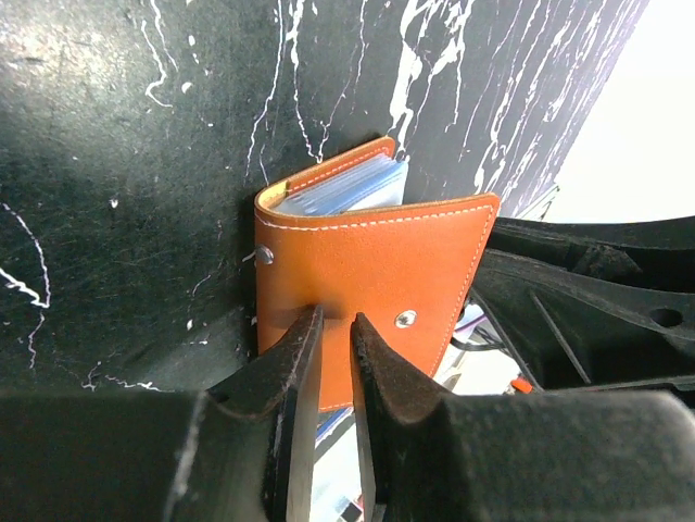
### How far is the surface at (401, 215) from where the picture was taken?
12.8 centimeters

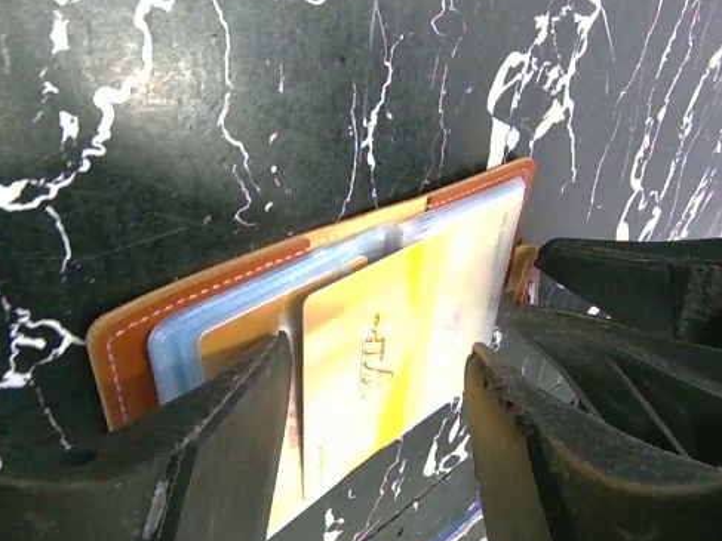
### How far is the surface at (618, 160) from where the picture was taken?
27.4 centimeters

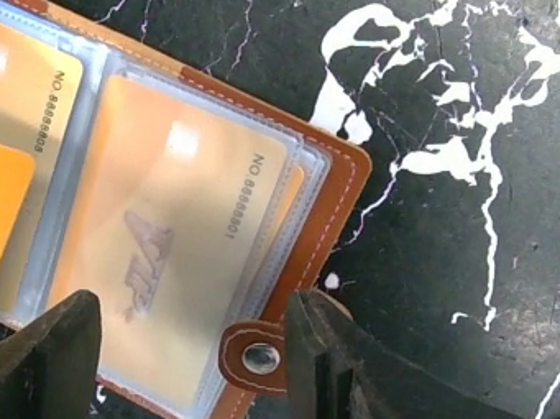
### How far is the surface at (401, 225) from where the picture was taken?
17.7 centimeters

